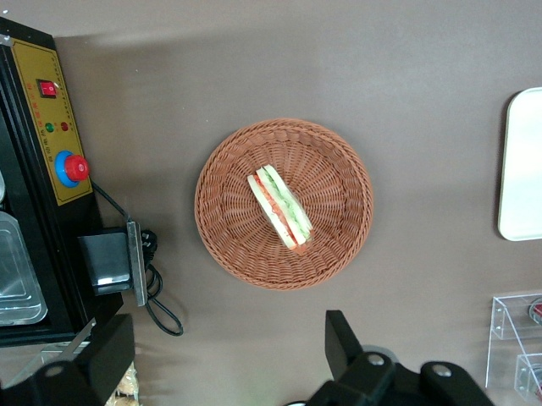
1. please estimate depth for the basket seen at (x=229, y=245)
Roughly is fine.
59 cm
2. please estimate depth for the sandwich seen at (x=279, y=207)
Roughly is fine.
50 cm
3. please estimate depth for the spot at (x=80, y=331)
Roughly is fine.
51 cm
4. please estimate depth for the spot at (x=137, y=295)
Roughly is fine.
56 cm
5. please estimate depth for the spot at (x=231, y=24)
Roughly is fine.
52 cm
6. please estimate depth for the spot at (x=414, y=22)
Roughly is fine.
51 cm
